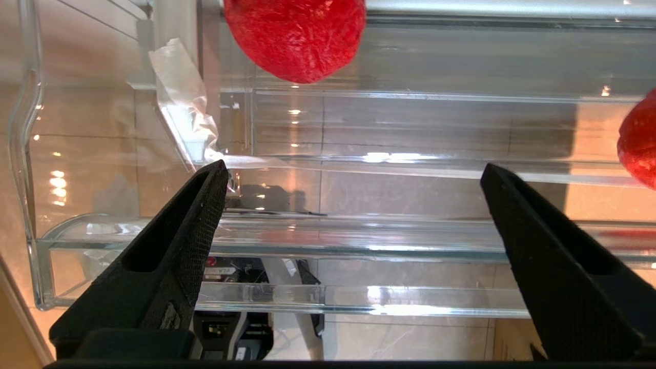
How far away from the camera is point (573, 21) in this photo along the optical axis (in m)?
0.273

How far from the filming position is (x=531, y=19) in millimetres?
272

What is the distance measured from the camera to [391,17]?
274 millimetres

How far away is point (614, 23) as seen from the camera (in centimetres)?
27.6

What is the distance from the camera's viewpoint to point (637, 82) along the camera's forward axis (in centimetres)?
28.4
